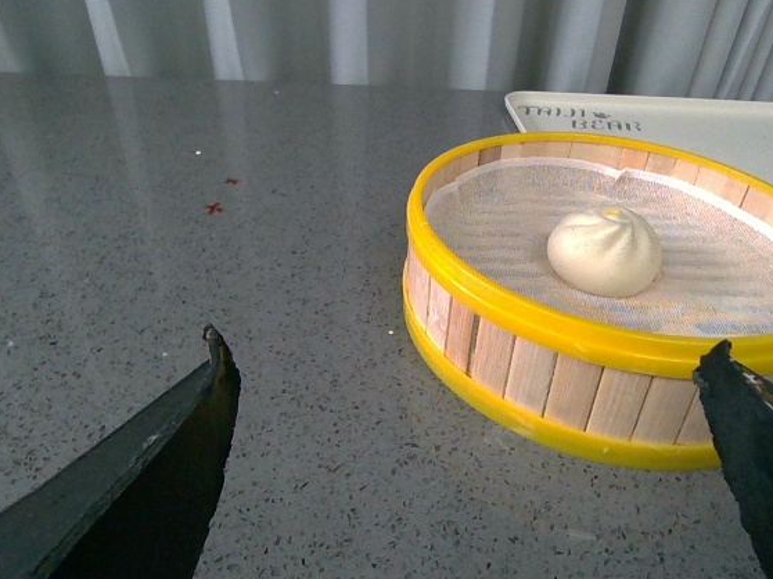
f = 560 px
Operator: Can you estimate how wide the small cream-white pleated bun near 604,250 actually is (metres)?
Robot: around 0.057 metres
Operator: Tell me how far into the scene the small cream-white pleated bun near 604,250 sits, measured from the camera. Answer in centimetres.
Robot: around 27.8 centimetres
